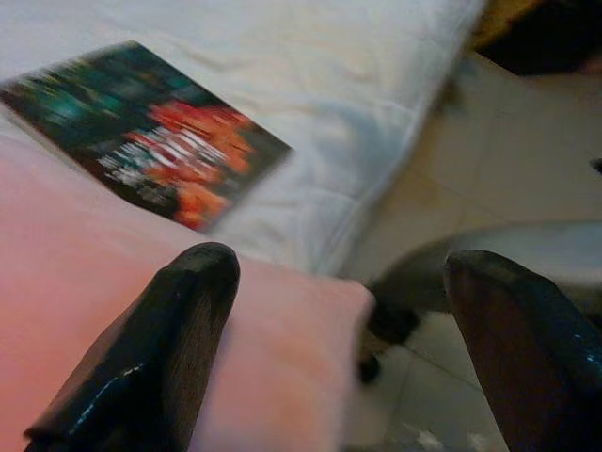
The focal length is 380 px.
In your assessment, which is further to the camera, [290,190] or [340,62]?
[340,62]

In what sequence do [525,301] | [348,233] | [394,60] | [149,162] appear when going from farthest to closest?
[394,60], [348,233], [149,162], [525,301]

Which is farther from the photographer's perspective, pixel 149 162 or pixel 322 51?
pixel 322 51

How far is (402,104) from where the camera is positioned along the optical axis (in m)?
0.477

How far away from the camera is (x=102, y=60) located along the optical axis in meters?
0.344

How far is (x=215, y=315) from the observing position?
0.091 metres

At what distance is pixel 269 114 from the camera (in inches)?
14.55

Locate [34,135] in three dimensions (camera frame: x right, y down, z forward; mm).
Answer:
(-196, -67, 283)

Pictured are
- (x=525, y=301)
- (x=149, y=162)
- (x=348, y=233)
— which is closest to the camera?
(x=525, y=301)

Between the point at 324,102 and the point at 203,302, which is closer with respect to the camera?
the point at 203,302

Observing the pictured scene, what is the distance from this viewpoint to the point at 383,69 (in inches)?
18.51

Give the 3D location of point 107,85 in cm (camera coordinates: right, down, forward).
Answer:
(-16.5, -12.0, 32.6)

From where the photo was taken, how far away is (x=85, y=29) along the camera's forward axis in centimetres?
37.4

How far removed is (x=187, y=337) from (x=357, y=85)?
1.386 ft

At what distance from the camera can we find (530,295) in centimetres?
7.3

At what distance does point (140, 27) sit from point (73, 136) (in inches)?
6.89

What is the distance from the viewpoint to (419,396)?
2.766ft

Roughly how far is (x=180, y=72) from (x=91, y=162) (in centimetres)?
13.8

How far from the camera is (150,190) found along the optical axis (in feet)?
0.903

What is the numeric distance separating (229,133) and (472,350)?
0.932ft

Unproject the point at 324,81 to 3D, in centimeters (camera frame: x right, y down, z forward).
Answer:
(2.4, -15.9, 42.1)
